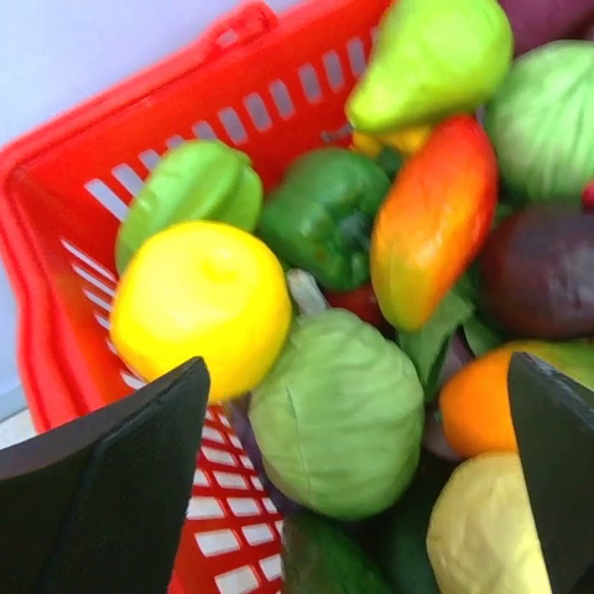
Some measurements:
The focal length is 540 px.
Q1. If columns are counted from the image's left edge, is the cabbage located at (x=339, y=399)'s column number minus the yellow fruit located at (x=201, y=306)'s positive or negative?
A1. Positive

Q2. To crop the yellow fruit located at (x=201, y=306) out of this picture while leaving the cabbage in, which edge, left or right, should the crop come from?
A2. Left

